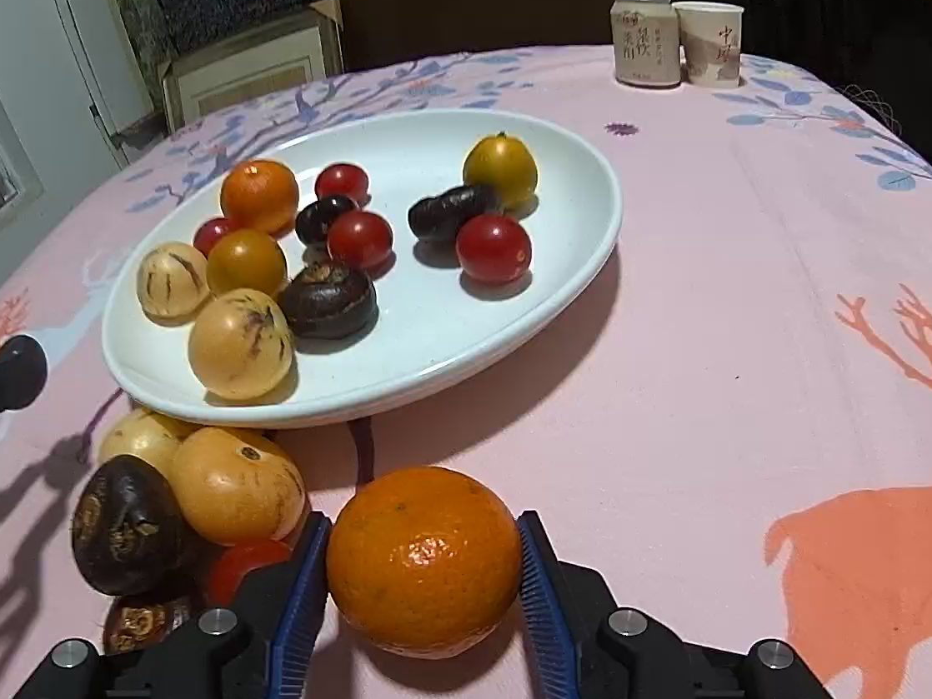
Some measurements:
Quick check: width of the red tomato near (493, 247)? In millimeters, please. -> 30 millimeters
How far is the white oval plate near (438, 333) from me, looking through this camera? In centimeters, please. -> 19.8 centimeters
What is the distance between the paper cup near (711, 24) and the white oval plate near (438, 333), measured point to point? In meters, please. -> 0.422 meters
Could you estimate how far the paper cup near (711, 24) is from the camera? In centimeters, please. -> 32.0 centimeters
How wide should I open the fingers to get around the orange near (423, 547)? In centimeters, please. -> 4.2 centimeters
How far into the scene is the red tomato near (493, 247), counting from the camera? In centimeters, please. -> 19.2 centimeters
